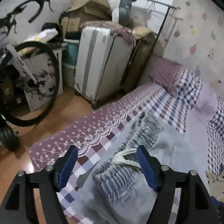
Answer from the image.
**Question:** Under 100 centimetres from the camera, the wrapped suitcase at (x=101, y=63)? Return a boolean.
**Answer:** true

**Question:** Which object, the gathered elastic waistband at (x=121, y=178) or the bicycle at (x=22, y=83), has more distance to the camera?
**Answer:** the bicycle

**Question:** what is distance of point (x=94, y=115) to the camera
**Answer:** 31.0 centimetres

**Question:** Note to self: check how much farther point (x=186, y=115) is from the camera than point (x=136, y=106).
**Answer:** 15.5 centimetres

